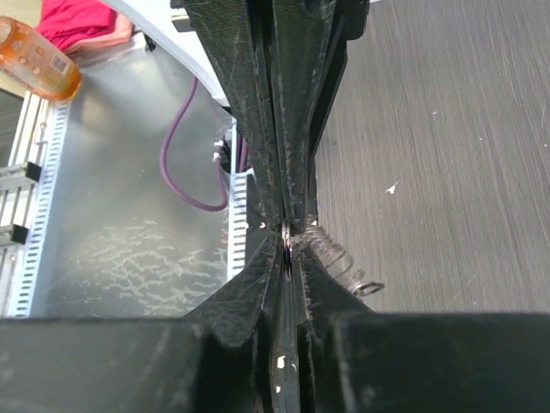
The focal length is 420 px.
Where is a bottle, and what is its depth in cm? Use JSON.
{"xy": [12, 47], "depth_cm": 66.9}
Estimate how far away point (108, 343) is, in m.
0.034
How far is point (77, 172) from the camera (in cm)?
72.0
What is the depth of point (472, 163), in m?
0.523
